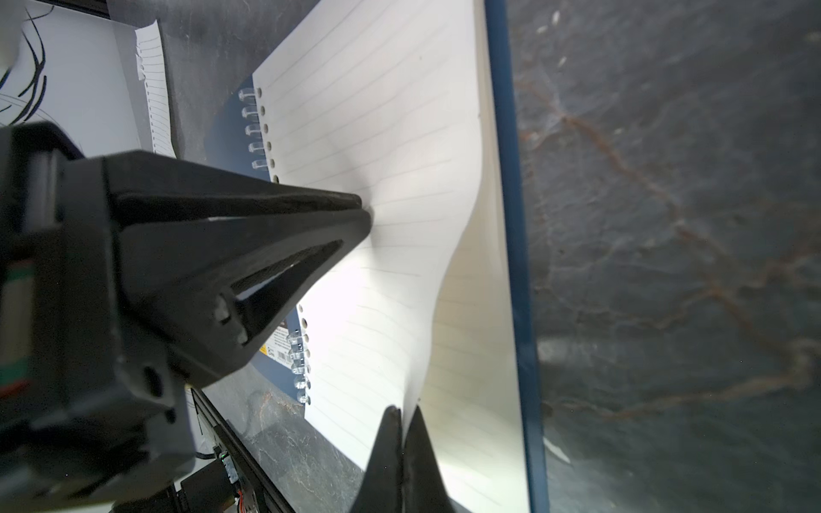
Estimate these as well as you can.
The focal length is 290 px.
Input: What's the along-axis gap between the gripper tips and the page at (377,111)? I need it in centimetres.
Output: About 5.9 centimetres along the axis.
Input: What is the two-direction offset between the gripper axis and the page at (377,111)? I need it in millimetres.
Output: You'd move 10 millimetres left and 84 millimetres up.
